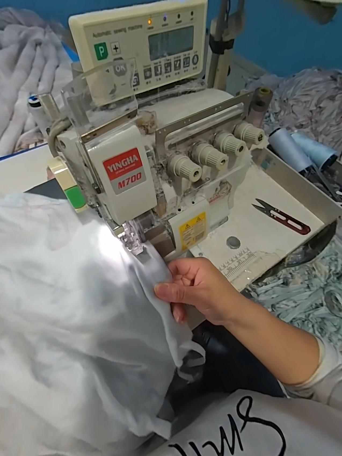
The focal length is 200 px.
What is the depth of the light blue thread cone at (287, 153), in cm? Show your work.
Edges: (273, 131), (304, 171)
True size ≈ 10.6 cm
Apparent size = sqrt((304 - 273)^2 + (171 - 131)^2) = 51 px
Distance from the camera = focal length * true size / apparent size = 200 * 10.6 / 51 = 41.6 cm
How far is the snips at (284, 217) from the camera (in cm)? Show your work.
Edges: (252, 203), (307, 234)
True size ≈ 13.1 cm
Apparent size = sqrt((307 - 252)^2 + (234 - 203)^2) = 63 px
Distance from the camera = focal length * true size / apparent size = 200 * 13.1 / 63 = 41.6 cm
